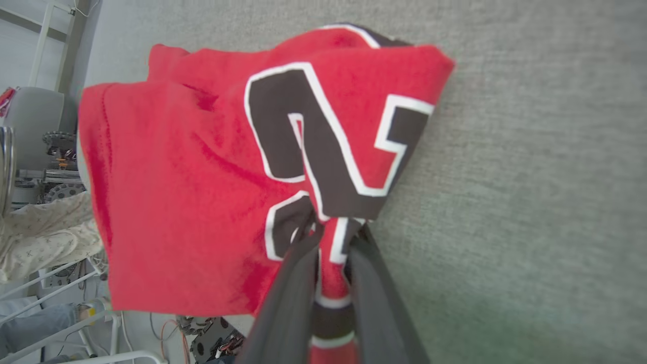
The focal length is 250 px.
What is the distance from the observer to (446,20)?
0.294ft

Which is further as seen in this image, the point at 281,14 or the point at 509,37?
the point at 281,14

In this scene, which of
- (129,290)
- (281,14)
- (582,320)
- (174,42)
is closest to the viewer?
(582,320)

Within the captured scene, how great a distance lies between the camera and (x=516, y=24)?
78mm

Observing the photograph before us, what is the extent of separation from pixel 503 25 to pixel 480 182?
0.053 m

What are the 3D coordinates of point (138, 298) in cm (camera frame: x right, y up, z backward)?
(-11.6, -7.4, -15.3)

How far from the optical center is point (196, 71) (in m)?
0.157

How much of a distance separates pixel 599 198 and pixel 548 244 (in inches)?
0.74

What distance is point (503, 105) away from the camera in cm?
8.1

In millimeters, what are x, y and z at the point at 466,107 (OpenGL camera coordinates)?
(50, 26, -86)

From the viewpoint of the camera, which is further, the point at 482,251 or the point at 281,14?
the point at 281,14

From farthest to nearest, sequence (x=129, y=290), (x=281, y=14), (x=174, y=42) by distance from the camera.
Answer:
(x=174, y=42)
(x=129, y=290)
(x=281, y=14)

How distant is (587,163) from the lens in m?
0.069

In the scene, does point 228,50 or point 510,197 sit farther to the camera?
point 228,50

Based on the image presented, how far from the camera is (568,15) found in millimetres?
71

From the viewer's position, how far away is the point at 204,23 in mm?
175

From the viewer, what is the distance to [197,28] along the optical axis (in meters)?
0.180

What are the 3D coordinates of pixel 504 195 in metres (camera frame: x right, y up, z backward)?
(0.060, -0.005, -0.081)

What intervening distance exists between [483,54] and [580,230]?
6.3 cm

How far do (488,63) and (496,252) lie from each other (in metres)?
0.064

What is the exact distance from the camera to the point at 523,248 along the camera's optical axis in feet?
0.256

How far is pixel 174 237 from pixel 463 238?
0.142m
